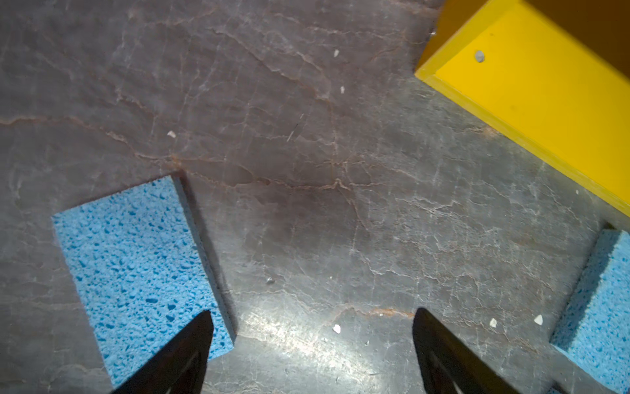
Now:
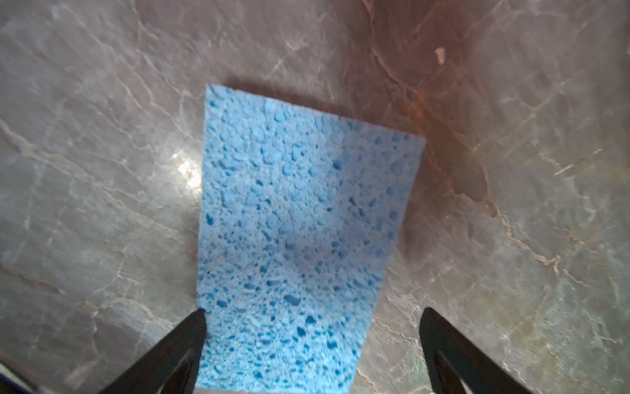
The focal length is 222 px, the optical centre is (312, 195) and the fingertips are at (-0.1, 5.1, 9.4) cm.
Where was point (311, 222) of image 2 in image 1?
[136, 248]
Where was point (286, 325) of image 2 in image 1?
[158, 319]
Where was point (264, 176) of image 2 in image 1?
[97, 240]
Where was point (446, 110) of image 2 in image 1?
[193, 153]
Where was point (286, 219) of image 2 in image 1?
[121, 254]
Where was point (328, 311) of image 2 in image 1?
[179, 295]
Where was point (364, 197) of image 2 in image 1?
[156, 219]
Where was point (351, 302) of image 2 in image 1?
[188, 280]
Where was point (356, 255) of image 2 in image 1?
[172, 251]
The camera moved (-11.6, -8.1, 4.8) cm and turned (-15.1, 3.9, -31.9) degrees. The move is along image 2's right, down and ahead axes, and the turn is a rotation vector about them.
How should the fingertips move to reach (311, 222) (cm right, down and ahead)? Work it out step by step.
Same point in image 1: (136, 248)
Lens distortion: small
Corrected for the turn = (136, 248) rotated by (15.1, -3.9, 31.9) degrees = (119, 79)
Disparity in x = 119 − 311 = -192 px
Pixels from centre = 119 − 312 = -193 px
Depth = (focal length × move right − pixels from centre × move ahead) / disparity = (222 × (-11.6) − (-193) × 4.8) / (-192) = (-2575.2 − (-926.4)) / (-192) = -1648.8 / (-192) = 8.6 cm
Right of the camera = (x − centre x) × depth / focal length = (311 − 312) × 8.6 / 222 = 0.0 cm
Down from the camera = (y − centre y) × depth / focal length = (222 − 195) × 8.6 / 222 = 1.0 cm
From the fingertips = (right, down, depth) − fingertips = (0.0, 1.0, 8.6) − (-0.1, 5.1, 9.4) = (0.1, -4.1, -0.8) cm
Would closing now pinch that exact spot? no
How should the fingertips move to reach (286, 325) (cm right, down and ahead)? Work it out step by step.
Same point in image 1: (158, 319)
Lens distortion: small
Corrected for the turn = (158, 319) rotated by (15.1, -3.9, 31.9) degrees = (117, 158)
Disparity in x = 117 − 286 = -169 px
Pixels from centre = 117 − 312 = -195 px
Depth = (focal length × move right − pixels from centre × move ahead) / disparity = (222 × (-11.6) − (-195) × 4.8) / (-169) = (-2575.2 − (-936)) / (-169) = -1639.2 / (-169) = 9.7 cm
Right of the camera ≈ -1.1 cm
Down from the camera ≈ 5.3 cm
From the fingertips = (right, down, depth) − fingertips = (-1.1, 5.3, 9.7) − (-0.1, 5.1, 9.4) = (-1.0, 0.2, 0.3) cm
Would closing now pinch that exact spot? yes
